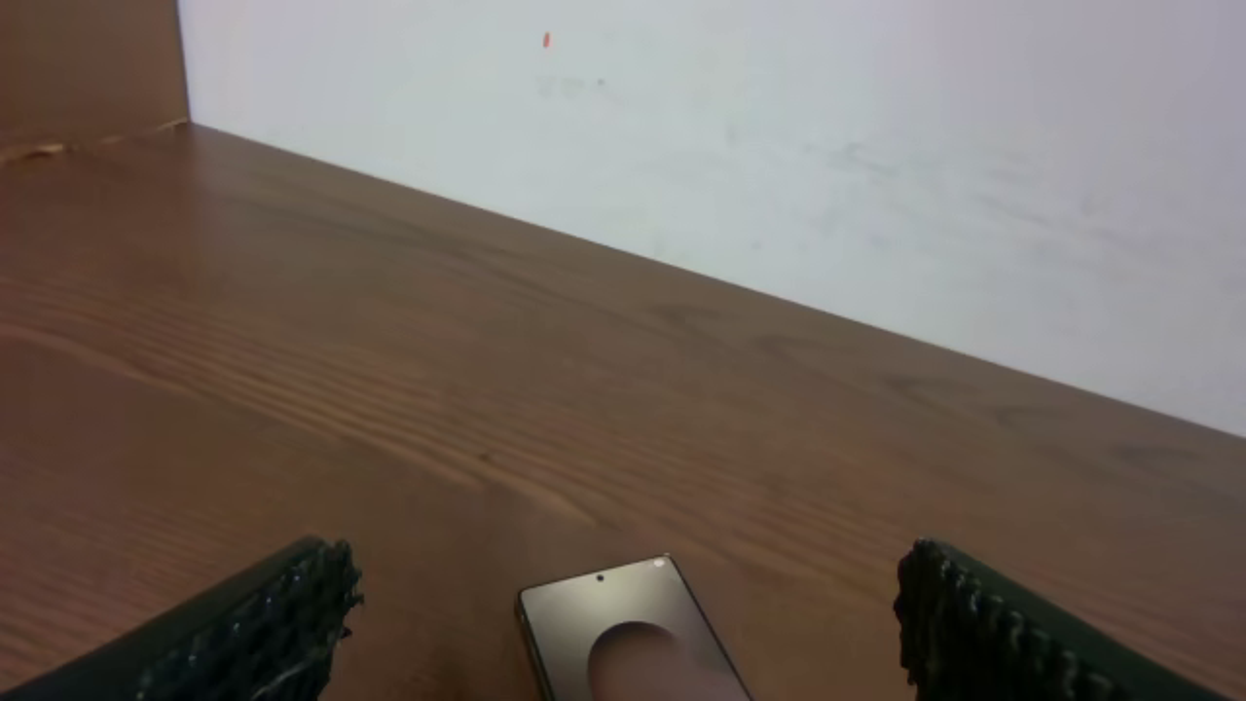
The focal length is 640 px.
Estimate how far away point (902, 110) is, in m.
0.526
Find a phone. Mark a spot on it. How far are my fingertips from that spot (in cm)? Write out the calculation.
Where the fingertips would meet: at (621, 575), depth ≈ 9.5 cm
Phone: at (625, 645), depth ≈ 26.2 cm
Ahead = object depth − fingertip depth = 26.2 − 9.5 = 16.7 cm
Right of the fingertips ≈ 0.0 cm
Down from the fingertips ≈ 8.9 cm
Distance = √(ahead² + right² + down²) = √(16.7² + 0.0² + 8.9²) = 18.9 cm
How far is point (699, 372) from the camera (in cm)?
46.7
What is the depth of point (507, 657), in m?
0.251
